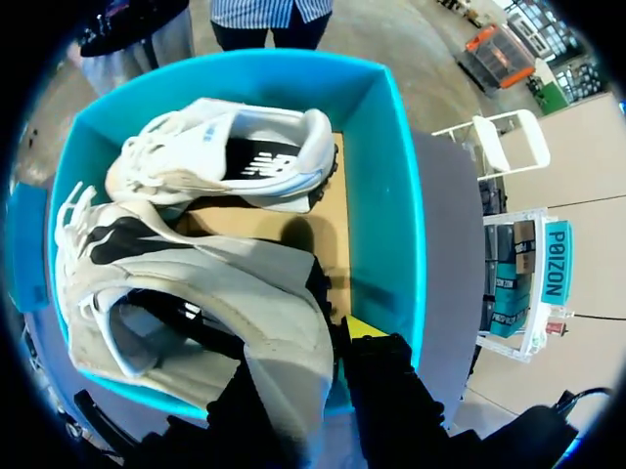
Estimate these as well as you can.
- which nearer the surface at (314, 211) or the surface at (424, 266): the surface at (424, 266)
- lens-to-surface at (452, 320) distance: 316 millimetres
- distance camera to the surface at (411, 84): 1298 millimetres
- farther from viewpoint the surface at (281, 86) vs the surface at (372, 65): the surface at (281, 86)
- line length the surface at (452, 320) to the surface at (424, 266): 280 millimetres
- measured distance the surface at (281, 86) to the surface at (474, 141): 2043 millimetres
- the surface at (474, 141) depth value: 1394 millimetres
